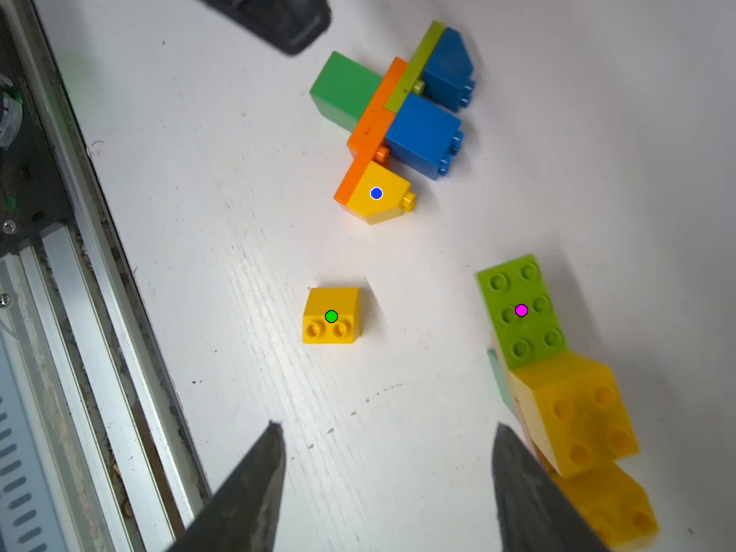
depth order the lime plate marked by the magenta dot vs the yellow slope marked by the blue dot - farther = yellow slope
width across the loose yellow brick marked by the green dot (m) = 0.04
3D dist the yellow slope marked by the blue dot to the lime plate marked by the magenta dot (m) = 0.10
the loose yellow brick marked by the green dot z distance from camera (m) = 0.22
